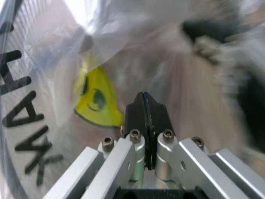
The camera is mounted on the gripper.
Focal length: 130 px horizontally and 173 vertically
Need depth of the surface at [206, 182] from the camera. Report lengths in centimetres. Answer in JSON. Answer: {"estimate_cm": 6.0}
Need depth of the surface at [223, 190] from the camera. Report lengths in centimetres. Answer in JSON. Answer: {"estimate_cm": 5.6}
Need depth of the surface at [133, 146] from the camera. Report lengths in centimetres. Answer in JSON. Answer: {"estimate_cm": 8.1}
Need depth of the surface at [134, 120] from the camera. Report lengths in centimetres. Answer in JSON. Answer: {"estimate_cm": 10.4}
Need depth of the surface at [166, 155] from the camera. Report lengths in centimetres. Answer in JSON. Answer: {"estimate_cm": 8.7}
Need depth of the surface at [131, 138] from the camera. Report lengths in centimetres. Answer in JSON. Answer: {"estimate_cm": 8.7}
